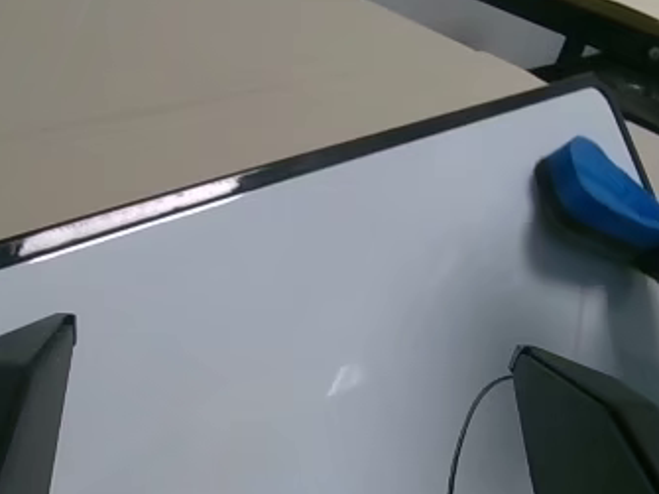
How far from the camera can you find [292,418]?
153mm

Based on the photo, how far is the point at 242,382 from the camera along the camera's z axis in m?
0.147

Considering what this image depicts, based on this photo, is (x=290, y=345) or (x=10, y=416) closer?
(x=10, y=416)

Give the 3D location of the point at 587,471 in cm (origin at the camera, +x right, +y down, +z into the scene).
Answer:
(3.3, 2.9, 10.2)

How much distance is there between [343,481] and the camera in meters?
0.157

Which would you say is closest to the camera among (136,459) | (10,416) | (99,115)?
(10,416)

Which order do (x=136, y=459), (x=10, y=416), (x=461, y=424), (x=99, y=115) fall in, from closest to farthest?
(x=10, y=416), (x=136, y=459), (x=461, y=424), (x=99, y=115)

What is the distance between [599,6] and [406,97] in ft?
1.332

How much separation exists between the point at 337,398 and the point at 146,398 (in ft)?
0.146

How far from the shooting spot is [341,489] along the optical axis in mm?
156

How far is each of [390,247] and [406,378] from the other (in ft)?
0.100

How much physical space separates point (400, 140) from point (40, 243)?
98 millimetres

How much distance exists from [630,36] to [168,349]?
795 mm

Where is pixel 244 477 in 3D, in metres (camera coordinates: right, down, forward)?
(-0.016, 0.043, 0.142)

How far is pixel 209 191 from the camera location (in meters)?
0.153

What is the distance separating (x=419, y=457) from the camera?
6.80 inches

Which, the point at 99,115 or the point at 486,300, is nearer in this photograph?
the point at 486,300

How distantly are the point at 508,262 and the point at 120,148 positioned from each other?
0.251 meters

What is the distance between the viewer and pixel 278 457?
5.83 inches

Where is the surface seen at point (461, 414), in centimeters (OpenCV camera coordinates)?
(3.1, 4.0, 18.6)

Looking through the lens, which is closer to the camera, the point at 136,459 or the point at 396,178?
the point at 136,459

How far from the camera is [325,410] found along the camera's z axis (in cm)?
15.9

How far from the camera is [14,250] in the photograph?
124mm
